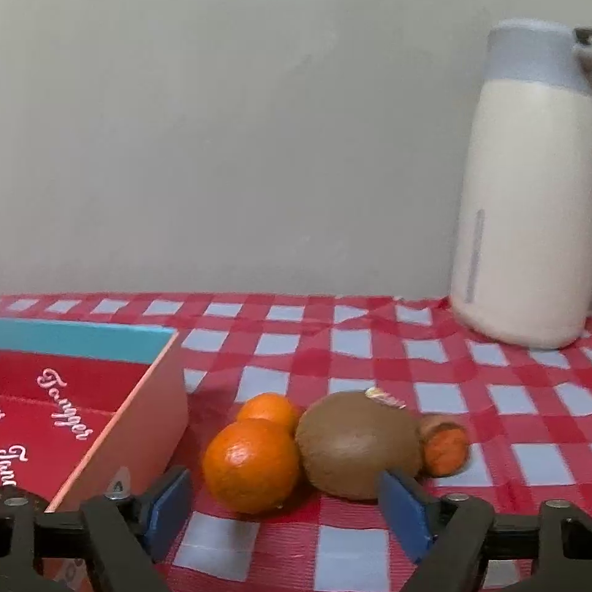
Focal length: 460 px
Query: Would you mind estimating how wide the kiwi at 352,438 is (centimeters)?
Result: 5.2
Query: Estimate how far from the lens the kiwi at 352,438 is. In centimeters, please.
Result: 19.0
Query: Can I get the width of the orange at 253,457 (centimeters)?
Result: 3.9
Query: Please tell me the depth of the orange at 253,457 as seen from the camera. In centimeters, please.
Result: 18.0
